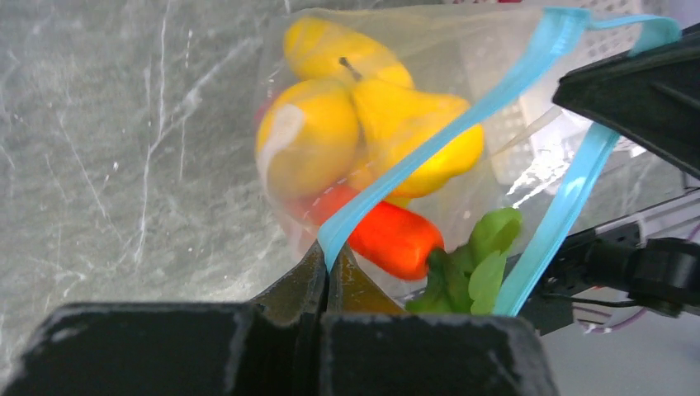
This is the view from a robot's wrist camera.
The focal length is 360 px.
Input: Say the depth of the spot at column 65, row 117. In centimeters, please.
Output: 31.2
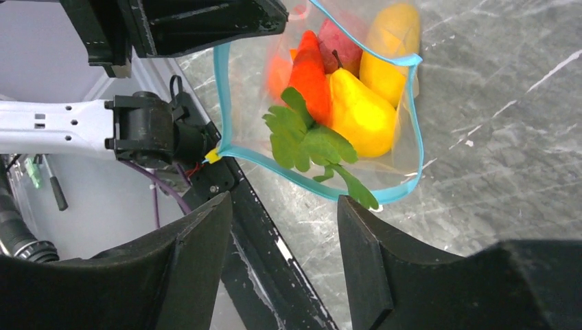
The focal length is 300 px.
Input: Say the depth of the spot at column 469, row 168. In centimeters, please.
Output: 32.6
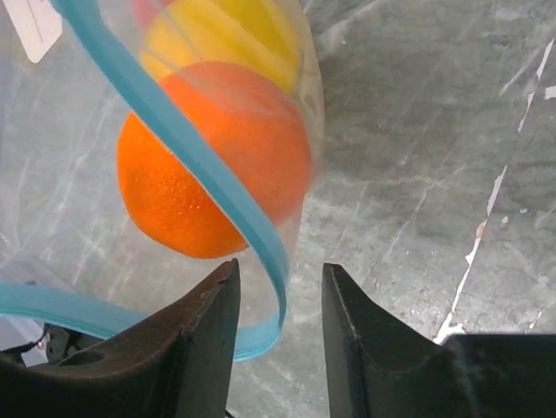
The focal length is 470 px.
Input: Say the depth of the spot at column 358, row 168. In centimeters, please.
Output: 26.0
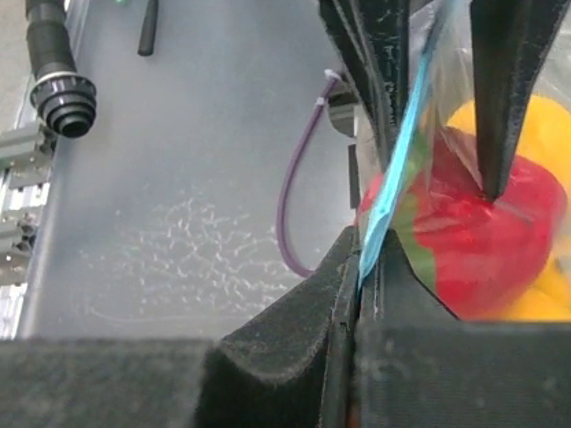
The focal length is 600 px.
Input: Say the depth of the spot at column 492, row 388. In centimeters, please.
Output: 3.1
